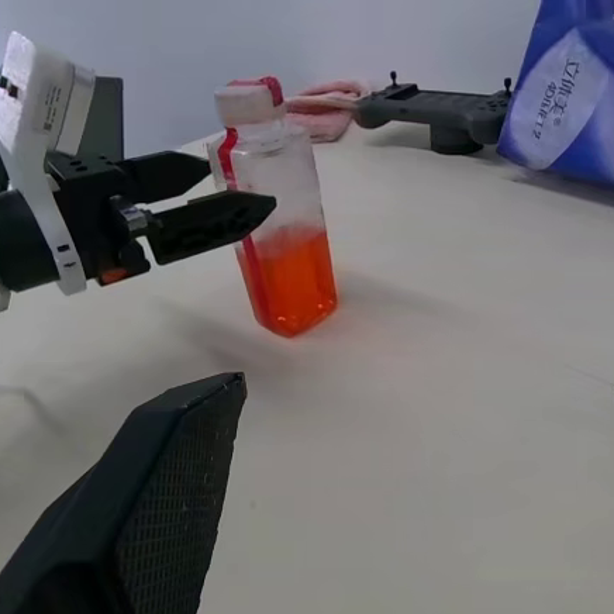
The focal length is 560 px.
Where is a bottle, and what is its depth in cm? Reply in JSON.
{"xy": [279, 211], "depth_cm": 34.4}
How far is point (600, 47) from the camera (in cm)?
47.3
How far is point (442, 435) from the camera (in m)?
0.294
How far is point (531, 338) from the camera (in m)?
0.355
